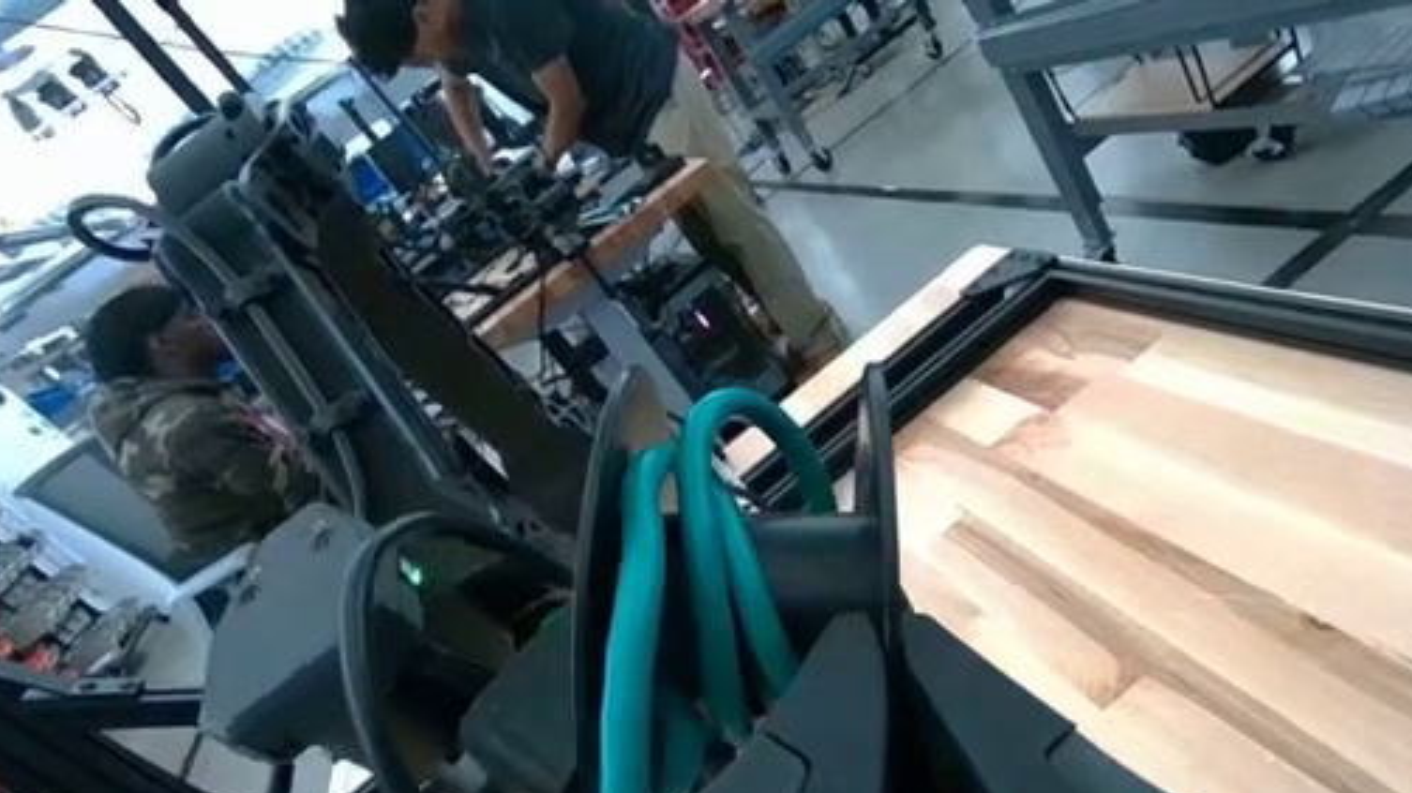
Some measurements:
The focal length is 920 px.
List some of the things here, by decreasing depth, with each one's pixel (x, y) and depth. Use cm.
1. gray metal cart: [749, 60]; 479.5 cm
2. wooden workbench: [513, 324]; 197.5 cm

